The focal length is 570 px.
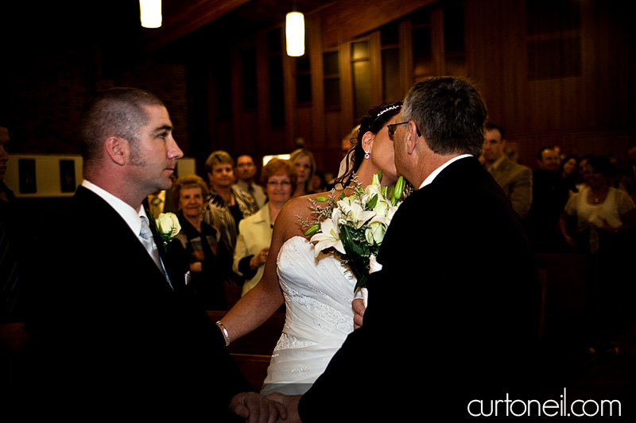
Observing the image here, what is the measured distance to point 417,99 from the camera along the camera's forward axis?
1.61 meters

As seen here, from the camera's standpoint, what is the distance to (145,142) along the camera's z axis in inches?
66.5

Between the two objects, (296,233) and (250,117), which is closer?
(296,233)

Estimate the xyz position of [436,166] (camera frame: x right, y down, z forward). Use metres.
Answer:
(0.34, -0.13, 1.60)

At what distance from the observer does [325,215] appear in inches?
87.2

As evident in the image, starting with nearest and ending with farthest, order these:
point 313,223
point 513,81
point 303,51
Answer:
point 313,223
point 303,51
point 513,81

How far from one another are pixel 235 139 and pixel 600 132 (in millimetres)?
8259

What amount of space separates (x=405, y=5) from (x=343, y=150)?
28.2 feet

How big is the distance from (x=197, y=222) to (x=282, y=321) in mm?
1945

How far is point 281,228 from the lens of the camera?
2629 millimetres

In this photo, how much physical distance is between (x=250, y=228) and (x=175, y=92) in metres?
9.52

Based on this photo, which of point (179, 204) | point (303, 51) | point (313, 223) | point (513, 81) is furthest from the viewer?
point (513, 81)

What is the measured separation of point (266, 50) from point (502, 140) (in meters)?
9.27

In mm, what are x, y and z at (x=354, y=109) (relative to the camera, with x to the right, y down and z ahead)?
(861, -2388, 13164)

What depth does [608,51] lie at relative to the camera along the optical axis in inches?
460

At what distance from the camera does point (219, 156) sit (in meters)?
5.86

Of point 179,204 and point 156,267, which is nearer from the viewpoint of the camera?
point 156,267

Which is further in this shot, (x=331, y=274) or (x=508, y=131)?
(x=508, y=131)

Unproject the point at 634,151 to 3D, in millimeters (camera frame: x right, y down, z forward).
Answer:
(4949, -934, 8852)

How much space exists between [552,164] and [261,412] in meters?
6.79

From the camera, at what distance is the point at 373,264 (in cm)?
161

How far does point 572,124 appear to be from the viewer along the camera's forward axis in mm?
11945

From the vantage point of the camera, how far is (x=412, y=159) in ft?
5.46
